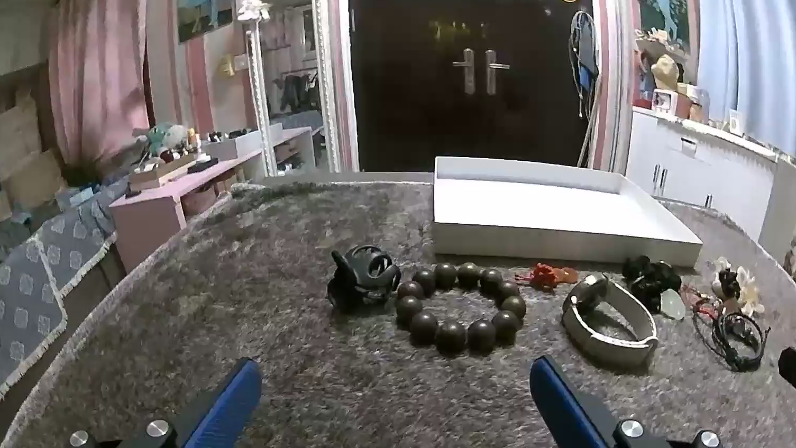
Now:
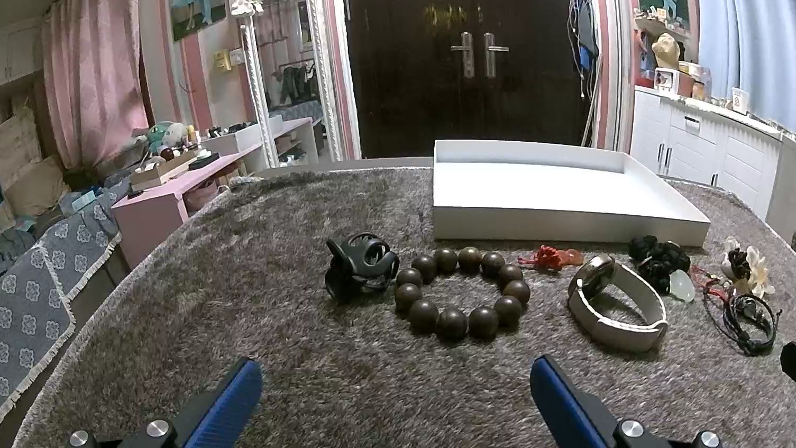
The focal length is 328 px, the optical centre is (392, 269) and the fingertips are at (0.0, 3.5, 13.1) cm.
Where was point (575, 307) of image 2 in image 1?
[569, 323]
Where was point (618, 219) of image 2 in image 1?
[612, 239]
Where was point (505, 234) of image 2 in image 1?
[503, 251]
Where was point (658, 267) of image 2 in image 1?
[650, 286]
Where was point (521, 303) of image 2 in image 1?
[518, 318]
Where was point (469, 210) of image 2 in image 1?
[469, 227]
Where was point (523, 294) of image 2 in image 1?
[520, 310]
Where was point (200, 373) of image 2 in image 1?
[202, 375]
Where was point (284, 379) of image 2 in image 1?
[287, 384]
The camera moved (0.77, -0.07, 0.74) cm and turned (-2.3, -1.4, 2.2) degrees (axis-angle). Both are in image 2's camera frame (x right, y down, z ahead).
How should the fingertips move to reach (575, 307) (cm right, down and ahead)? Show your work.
In image 1: (569, 323)
Lens distortion: too large to triangulate
Depth by eye: about 19.9 cm
Right of the camera: about 12.5 cm
Down from the camera: about 2.6 cm
From the fingertips = (right, down, depth) - fingertips = (12.5, 2.6, 19.9) - (0.0, 3.5, 13.1) = (12.5, -0.9, 6.8) cm
Between the fingers? no
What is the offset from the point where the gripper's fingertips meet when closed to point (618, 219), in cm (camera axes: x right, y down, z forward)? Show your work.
In image 1: (612, 239)
Lens distortion: too large to triangulate
Depth by eye: about 25.8 cm
Right of the camera: about 21.6 cm
Down from the camera: about -4.8 cm
From the fingertips = (right, down, depth) - fingertips = (21.6, -4.8, 25.8) - (0.0, 3.5, 13.1) = (21.6, -8.3, 12.7) cm
Between the fingers? no
